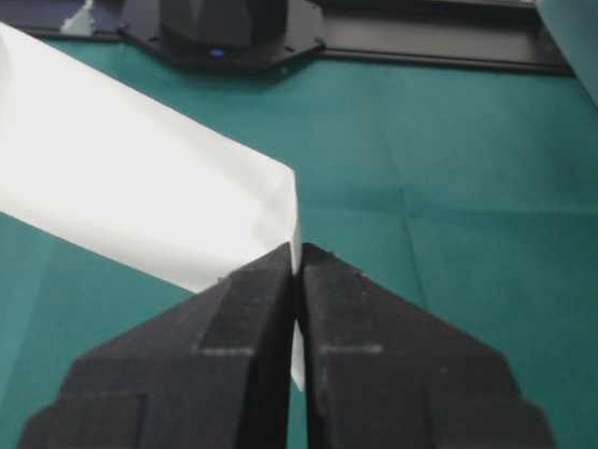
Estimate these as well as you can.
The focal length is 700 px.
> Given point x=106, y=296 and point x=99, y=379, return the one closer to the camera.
point x=99, y=379
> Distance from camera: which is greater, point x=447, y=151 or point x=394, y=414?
point x=447, y=151
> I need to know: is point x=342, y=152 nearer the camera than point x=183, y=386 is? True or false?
false
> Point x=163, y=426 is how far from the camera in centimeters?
~7.6 cm
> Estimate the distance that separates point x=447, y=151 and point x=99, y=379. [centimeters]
~46.0 cm
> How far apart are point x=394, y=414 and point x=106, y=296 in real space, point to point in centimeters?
~30.4 cm
